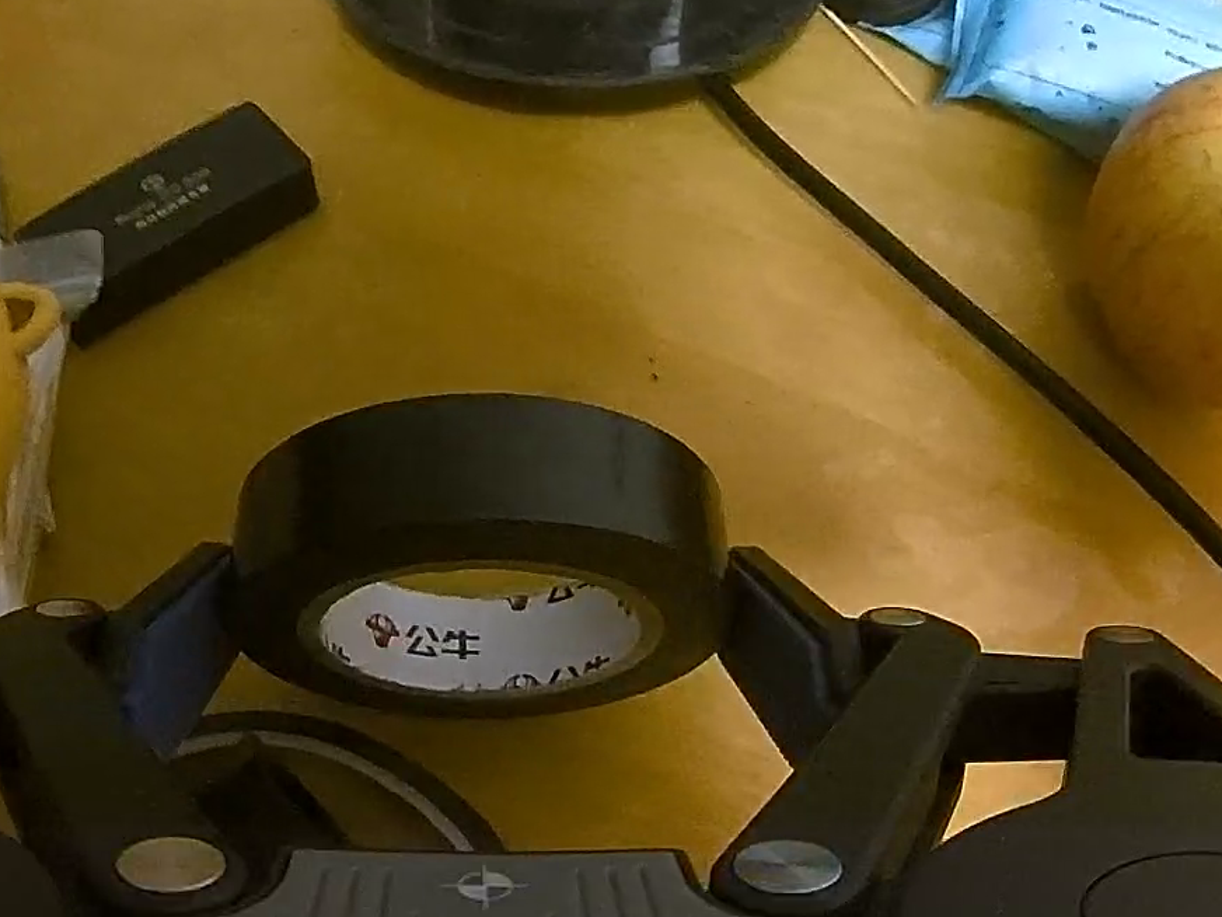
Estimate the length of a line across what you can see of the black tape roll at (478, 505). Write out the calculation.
True span ≈ 5.8 cm
Opposite edges: (231, 556), (726, 556)
Span in the image = 726 - 231 = 495 px
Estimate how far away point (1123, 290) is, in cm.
19.0
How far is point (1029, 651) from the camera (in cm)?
17.1
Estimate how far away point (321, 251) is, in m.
0.24
